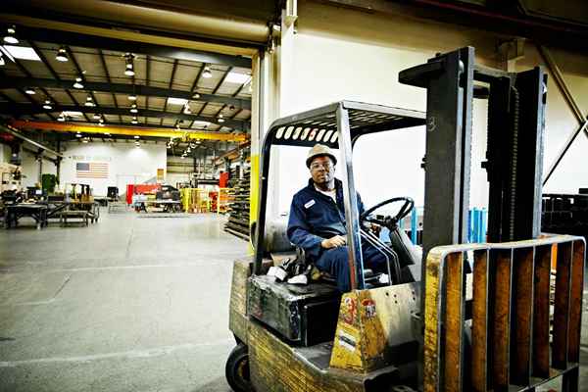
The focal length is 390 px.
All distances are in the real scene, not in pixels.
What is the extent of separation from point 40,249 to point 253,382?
8672mm

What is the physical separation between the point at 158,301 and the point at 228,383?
8.62 feet

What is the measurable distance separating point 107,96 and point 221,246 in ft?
46.0

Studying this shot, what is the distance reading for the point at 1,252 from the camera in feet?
28.2

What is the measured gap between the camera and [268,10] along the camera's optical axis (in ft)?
25.1

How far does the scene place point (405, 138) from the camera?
28.5ft

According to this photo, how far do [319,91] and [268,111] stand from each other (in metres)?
1.15

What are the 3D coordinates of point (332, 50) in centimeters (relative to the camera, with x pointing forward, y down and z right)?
(795, -300, 80)

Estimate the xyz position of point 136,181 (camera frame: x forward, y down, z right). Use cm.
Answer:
(3456, -127, -1408)

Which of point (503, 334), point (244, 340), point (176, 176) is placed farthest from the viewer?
point (176, 176)

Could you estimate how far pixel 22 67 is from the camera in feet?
49.2

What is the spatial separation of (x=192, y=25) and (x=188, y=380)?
20.7 feet

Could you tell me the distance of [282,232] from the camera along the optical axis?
10.6 ft

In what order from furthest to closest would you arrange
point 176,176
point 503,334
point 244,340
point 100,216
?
point 176,176
point 100,216
point 244,340
point 503,334

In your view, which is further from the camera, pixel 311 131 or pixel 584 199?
pixel 584 199

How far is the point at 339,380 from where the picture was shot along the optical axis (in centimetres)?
177

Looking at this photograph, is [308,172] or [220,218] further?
[220,218]

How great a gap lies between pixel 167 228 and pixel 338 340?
44.7ft

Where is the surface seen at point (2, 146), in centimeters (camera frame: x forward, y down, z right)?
(2575, -330, -1945)

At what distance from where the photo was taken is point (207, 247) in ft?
33.1

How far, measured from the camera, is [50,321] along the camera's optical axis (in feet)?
14.5

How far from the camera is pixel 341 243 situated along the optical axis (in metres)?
2.46

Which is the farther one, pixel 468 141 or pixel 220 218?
pixel 220 218
